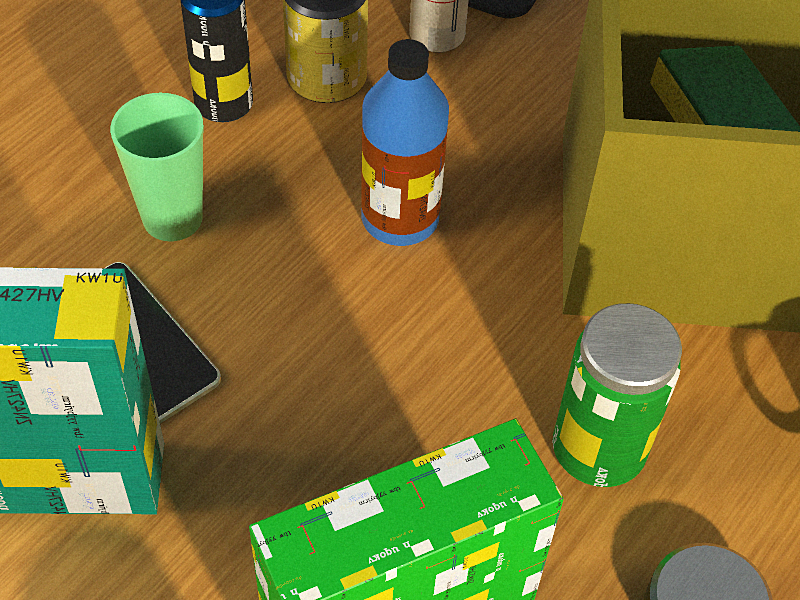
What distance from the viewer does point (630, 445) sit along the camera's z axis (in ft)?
3.091

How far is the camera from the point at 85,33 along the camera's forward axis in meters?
1.257

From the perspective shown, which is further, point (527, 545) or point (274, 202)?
point (274, 202)

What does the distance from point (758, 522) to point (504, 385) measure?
0.709 ft

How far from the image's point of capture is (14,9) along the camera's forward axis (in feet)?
4.176

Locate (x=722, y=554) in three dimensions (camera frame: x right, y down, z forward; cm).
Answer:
(22.5, 17.8, 93.2)

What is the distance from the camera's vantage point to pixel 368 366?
1053 mm

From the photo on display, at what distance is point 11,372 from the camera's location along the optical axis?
0.813 metres

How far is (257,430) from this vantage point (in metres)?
1.017

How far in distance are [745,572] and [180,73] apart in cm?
66.9

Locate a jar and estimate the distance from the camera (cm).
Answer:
[616, 394], 89.3 cm

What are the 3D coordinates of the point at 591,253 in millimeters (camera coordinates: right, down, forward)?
(147, -36, 1020)

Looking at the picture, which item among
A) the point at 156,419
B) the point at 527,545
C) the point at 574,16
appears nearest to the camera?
the point at 527,545

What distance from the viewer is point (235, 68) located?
3.758 feet

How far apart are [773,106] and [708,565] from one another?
0.353 metres

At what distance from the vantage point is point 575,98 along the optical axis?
3.675 ft

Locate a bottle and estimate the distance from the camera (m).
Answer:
(403,149), 1.024 m

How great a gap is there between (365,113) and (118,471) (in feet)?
1.080

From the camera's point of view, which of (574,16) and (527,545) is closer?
(527,545)
